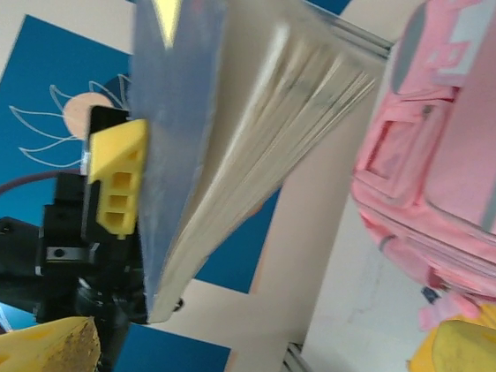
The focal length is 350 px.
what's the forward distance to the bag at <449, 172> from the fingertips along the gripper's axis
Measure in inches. 7.5 in.
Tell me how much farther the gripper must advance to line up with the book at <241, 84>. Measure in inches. 1.0 in ahead.
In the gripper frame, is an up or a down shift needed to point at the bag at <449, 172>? Move down.
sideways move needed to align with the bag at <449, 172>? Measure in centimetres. Estimate: 14.7 cm right.
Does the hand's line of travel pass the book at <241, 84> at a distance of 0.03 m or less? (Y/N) N
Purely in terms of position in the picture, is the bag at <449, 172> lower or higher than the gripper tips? The bag at <449, 172> is higher in the picture.
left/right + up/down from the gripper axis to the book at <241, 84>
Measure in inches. Shift 0.3 in left and 2.4 in up.
